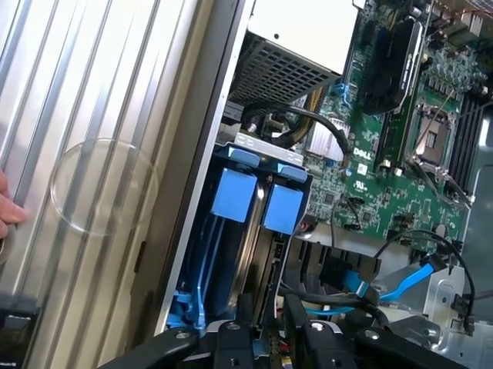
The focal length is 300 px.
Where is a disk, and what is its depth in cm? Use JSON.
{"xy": [105, 187], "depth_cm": 29.7}
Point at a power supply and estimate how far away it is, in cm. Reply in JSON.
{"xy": [301, 23], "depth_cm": 17.1}
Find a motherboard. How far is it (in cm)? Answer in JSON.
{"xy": [370, 177], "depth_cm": 37.3}
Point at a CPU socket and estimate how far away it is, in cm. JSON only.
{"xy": [431, 135], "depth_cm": 40.6}
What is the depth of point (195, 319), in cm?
18.1
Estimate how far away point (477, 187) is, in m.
0.42
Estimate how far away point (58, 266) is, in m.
0.28
